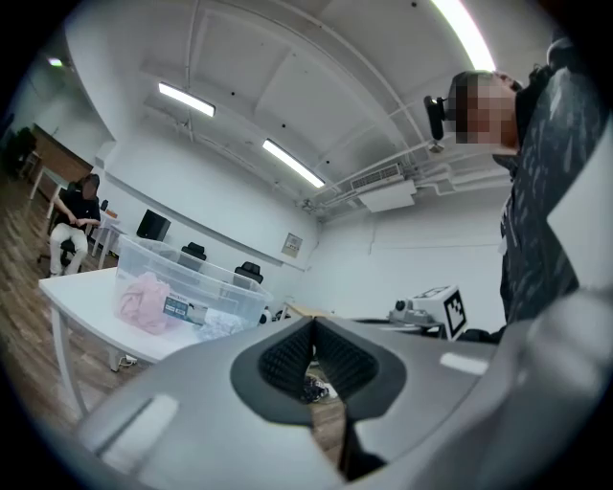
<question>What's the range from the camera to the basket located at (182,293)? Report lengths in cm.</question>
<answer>around 37.4 centimeters</answer>
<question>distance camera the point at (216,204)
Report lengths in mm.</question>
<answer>around 2705 millimeters</answer>
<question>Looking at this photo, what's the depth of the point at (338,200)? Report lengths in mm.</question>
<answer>around 3058 millimeters</answer>
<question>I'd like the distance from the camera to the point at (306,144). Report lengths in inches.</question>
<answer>around 92.4 inches</answer>
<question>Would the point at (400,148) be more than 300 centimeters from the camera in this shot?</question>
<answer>no</answer>
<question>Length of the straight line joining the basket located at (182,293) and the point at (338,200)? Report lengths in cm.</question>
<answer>around 309.4 centimeters</answer>
